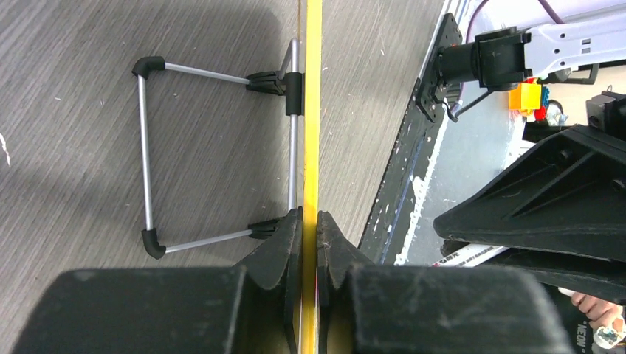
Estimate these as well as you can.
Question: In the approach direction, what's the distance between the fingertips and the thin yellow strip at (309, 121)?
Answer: 11 millimetres

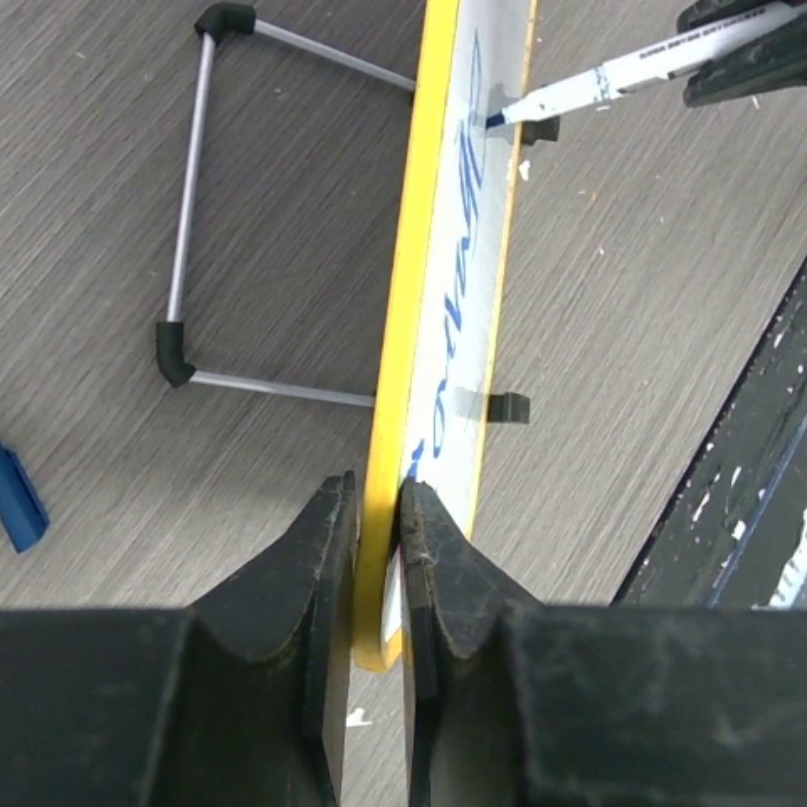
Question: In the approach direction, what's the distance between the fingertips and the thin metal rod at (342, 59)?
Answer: 240 millimetres

